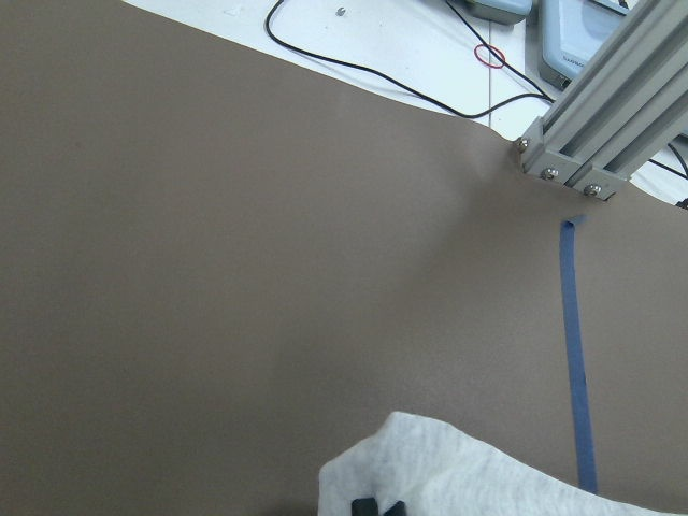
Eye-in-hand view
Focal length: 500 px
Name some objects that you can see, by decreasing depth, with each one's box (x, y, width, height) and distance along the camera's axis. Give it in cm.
1. gray plastic case: [539, 0, 87, 89]; 62.6 cm
2. blue tape strip: [560, 216, 38, 277]; 24.3 cm

